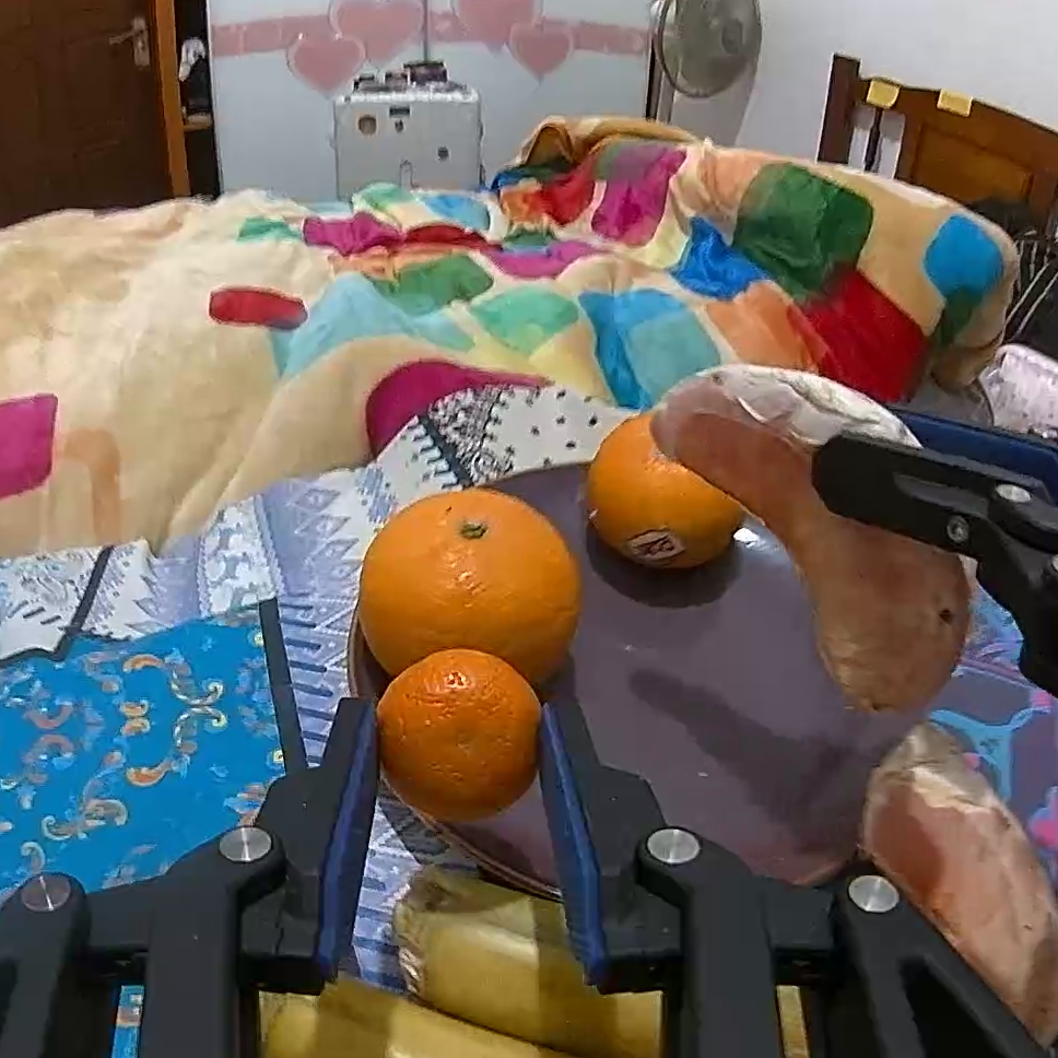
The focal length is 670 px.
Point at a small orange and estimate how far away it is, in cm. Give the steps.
Position in the image: (457, 719)
Endpoints: (458, 649), (458, 820)
Size in the image = 820 - 649 = 171 px
Physical size ~ 3.3 cm
Distance = focal length * physical size / size in the image = 670 * 3.3 / 171 = 12.9 cm
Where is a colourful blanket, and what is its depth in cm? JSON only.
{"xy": [68, 378], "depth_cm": 42.4}
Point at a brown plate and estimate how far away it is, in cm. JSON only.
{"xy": [700, 680], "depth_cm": 21.5}
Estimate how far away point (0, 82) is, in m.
1.490
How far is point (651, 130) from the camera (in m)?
0.855
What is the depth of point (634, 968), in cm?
6.3
